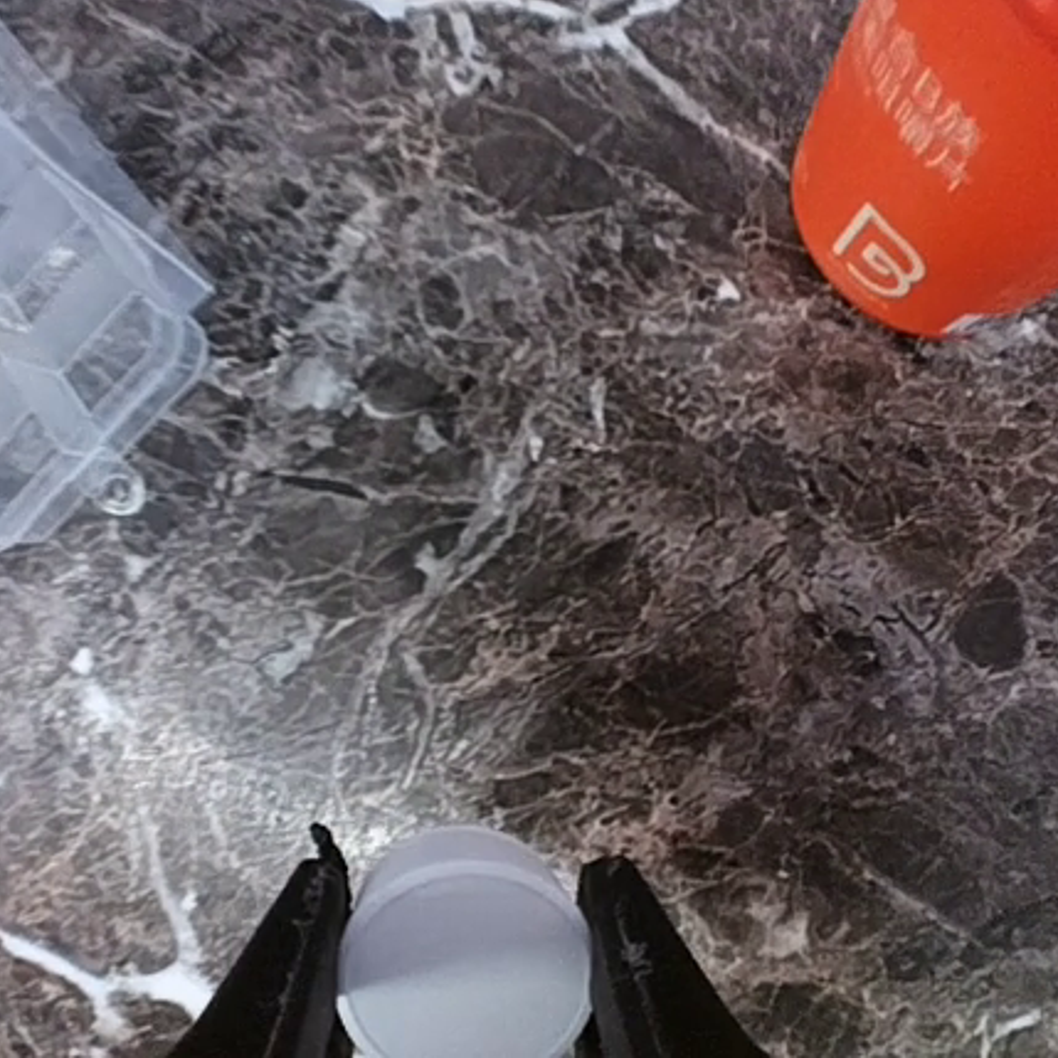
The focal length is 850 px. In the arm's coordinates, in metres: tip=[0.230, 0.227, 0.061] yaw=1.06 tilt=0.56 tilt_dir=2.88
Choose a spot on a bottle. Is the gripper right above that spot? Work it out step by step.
Bottle: pixel (1051, 77)
Going straight down, the gripper lands at: (463, 896)
Offset right in the picture ≈ 0.063 m
Offset up in the picture ≈ 0.084 m
Picture right, in the arm's axes = (cos(yaw), sin(yaw)) = (cos(1.06), sin(1.06)) = (0.489, 0.872)
Picture up, in the arm's axes = (-sin(yaw), cos(yaw)) = (-0.872, 0.489)
Move = offset right × picture right + offset up × picture up = 0.063 × (0.489, 0.872) + 0.084 × (-0.872, 0.489) = (-0.042, 0.096) m
Goal = tip + move = (0.230, 0.227) + (-0.042, 0.096) = (0.188, 0.323) m
Length of the move = √((-0.042)² + 0.096²) = 0.105 m
Lined up (within 0.02 m)? 0.105 ≥ 0.02, so no
